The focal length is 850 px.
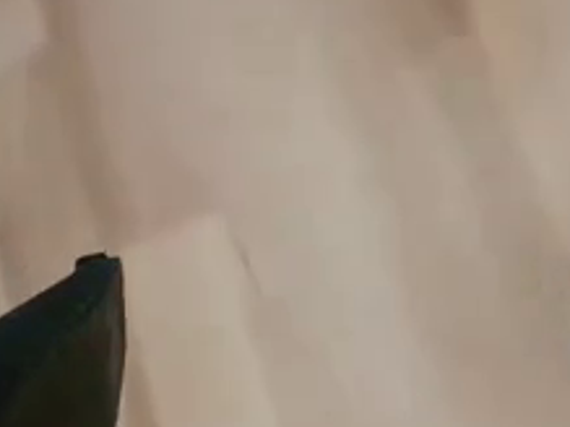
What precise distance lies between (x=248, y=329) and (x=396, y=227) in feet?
0.184

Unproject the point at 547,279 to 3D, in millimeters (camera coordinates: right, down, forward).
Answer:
(67, 16, 216)

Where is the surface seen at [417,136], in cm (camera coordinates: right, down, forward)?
(3.7, -2.1, 23.2)

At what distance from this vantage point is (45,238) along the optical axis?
29.5 centimetres

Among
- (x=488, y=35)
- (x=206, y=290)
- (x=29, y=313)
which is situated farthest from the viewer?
(x=206, y=290)

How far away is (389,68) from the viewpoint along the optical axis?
236mm

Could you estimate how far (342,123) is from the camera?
0.243m

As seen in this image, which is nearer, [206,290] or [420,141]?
[420,141]

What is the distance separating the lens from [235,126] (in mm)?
260

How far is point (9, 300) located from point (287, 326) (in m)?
0.112

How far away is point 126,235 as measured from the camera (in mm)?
278

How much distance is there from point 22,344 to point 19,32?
0.808ft

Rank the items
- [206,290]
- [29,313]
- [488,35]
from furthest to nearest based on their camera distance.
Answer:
[206,290] > [488,35] > [29,313]

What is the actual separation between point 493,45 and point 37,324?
169 millimetres

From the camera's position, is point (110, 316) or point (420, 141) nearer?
point (110, 316)

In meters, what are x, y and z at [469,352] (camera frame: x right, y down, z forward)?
(0.049, 0.036, 0.225)

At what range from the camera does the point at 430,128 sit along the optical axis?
0.231 m

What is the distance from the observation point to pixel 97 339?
92 millimetres

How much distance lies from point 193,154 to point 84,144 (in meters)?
0.045

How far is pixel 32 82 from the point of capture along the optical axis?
0.298 m

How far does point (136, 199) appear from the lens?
0.276 meters

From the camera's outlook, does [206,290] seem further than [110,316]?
Yes
